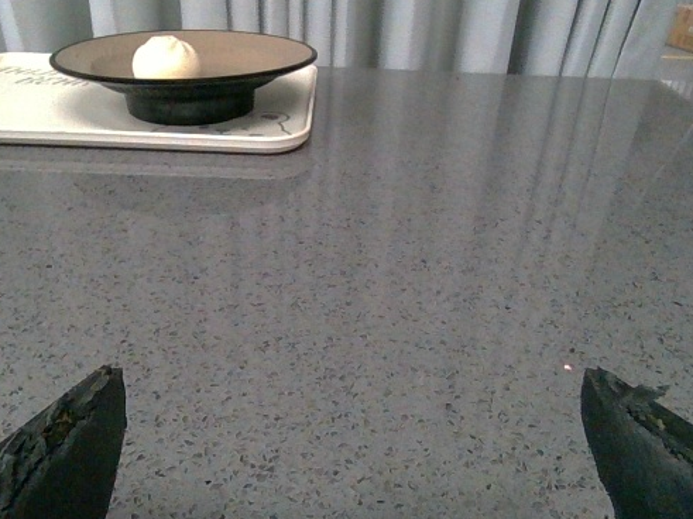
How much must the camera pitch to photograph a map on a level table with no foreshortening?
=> About 60 degrees
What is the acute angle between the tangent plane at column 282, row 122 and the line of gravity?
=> About 88 degrees
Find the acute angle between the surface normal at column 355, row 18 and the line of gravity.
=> About 86 degrees
